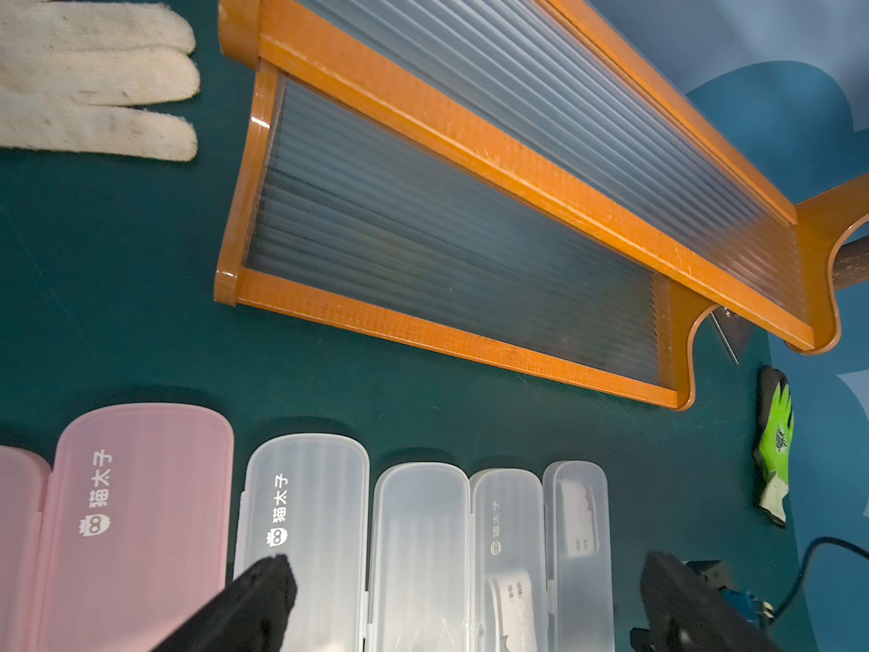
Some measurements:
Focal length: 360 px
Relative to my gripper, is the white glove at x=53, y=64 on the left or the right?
left
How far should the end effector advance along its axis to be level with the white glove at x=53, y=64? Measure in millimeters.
187 mm
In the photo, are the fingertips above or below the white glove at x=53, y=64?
below
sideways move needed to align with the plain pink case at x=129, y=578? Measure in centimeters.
16.8 cm to the left
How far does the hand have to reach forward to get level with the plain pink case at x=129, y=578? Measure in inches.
2.1 in
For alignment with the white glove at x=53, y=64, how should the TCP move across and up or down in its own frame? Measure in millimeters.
229 mm to the left; 131 mm up
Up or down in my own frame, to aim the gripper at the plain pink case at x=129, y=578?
down
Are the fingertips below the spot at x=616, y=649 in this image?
no
